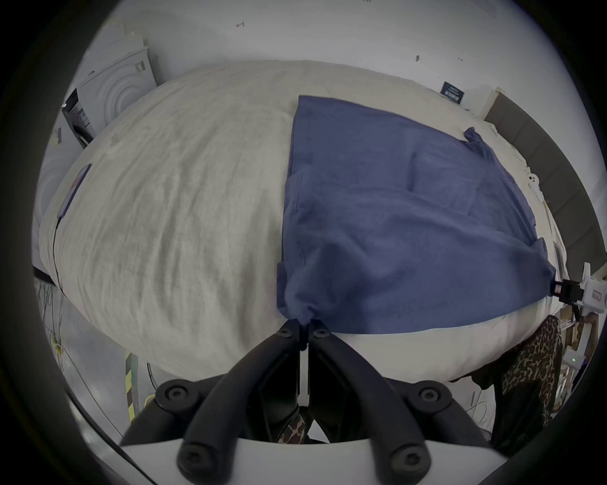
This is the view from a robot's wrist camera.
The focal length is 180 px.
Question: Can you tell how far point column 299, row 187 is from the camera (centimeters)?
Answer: 16.6

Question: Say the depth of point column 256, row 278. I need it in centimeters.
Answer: 13.1

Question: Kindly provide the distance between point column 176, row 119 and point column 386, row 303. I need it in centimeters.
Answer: 44.6

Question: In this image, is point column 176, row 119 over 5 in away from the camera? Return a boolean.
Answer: True

